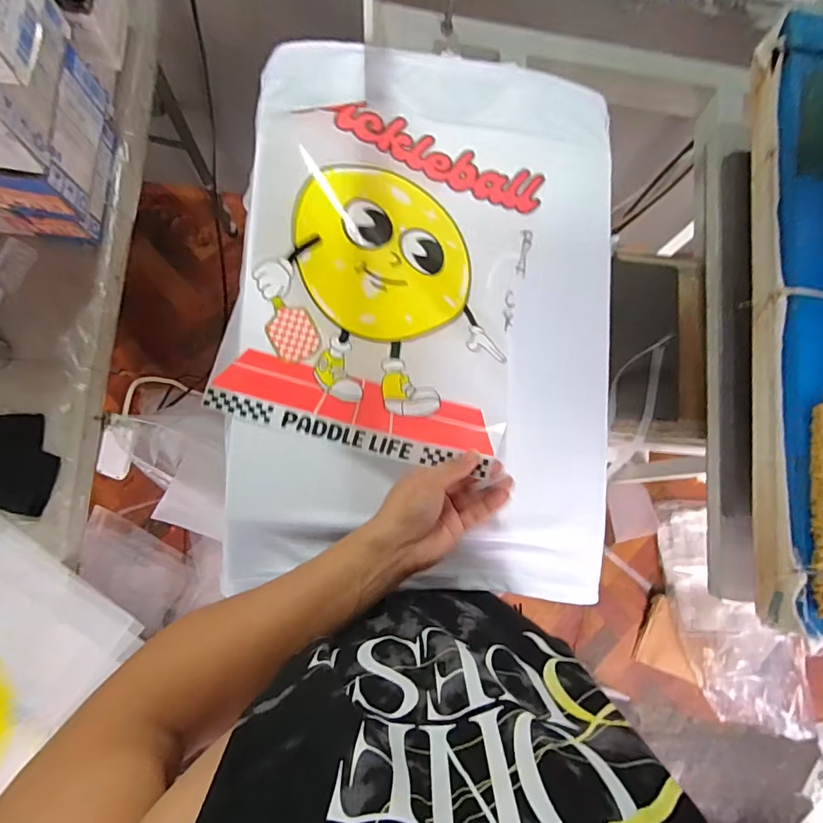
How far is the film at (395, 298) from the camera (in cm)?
50.5
